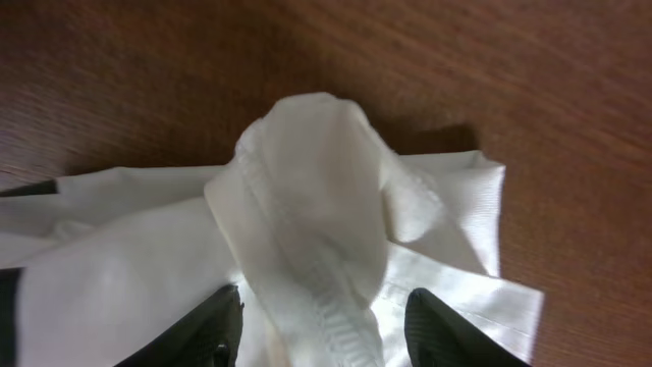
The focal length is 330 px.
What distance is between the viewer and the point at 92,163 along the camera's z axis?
0.125 metres

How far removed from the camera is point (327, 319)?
0.305 ft

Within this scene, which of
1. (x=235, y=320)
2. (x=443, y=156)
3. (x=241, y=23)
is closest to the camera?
(x=235, y=320)

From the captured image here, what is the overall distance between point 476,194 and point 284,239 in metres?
0.078

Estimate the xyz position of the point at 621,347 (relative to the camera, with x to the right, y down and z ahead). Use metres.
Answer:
(0.174, 0.096, 0.191)

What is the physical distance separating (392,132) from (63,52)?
0.126 metres

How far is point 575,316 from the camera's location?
0.180m

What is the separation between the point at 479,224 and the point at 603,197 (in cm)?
9.1

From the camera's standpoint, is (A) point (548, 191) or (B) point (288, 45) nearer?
(B) point (288, 45)

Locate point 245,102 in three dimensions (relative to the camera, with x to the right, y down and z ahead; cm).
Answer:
(-3.0, -3.1, 12.9)

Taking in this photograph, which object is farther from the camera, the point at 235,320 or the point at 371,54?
the point at 371,54

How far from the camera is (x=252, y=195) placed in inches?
3.89

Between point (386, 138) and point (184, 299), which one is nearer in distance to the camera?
point (184, 299)

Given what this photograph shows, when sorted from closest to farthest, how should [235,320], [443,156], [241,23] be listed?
1. [235,320]
2. [241,23]
3. [443,156]

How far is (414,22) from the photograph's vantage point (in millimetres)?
132

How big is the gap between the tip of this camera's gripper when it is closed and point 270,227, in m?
0.026

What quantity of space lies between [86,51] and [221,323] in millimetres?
107

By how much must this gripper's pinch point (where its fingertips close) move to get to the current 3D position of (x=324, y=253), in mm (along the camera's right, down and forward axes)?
(1, -14, 1)

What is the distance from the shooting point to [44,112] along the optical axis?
4.68 inches

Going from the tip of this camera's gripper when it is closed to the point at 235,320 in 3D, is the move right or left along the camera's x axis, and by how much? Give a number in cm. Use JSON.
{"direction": "left", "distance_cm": 2.4}

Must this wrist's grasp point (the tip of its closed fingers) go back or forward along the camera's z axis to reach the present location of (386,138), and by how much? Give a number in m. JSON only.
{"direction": "forward", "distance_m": 0.046}

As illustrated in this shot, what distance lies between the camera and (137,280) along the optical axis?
0.096m

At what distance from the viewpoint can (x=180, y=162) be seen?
0.130 meters

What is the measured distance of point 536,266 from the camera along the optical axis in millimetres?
169

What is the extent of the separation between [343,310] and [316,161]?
44 mm

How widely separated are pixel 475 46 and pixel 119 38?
139 mm

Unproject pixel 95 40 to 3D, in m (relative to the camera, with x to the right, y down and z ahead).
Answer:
(-0.081, -0.050, 0.116)
